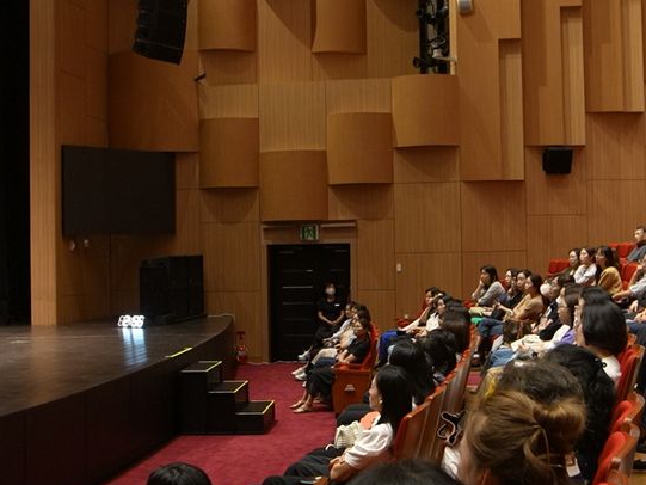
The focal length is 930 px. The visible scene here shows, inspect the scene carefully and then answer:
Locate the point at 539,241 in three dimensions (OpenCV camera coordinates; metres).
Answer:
(2.44, -0.01, 10.44)

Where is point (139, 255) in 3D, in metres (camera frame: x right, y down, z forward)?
(-2.17, 0.14, 11.16)

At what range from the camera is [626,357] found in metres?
3.50

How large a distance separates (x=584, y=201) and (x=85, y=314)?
18.6 ft

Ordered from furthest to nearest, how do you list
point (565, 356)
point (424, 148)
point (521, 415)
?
1. point (424, 148)
2. point (565, 356)
3. point (521, 415)

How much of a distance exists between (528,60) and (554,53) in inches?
11.8

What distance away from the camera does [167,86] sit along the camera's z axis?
10822mm

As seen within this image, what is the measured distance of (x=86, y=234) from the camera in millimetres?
10053

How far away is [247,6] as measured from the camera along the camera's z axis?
36.2 ft

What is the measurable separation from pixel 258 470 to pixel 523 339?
1830 mm

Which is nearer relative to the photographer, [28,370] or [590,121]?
[28,370]

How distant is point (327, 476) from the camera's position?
138 inches

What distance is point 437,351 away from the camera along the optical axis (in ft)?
16.9

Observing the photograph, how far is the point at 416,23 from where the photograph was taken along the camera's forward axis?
36.8 ft

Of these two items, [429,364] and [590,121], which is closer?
[429,364]

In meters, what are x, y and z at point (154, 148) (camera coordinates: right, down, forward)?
(-1.92, -1.08, 10.76)

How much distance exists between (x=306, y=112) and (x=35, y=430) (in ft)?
22.2

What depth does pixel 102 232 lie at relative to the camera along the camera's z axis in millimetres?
10068

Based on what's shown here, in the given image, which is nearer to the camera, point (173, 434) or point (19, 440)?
point (19, 440)

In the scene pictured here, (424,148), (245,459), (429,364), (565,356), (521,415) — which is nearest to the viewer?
(521,415)

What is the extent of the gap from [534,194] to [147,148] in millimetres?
4435

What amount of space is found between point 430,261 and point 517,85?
2191 mm

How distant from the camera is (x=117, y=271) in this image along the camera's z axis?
10976mm
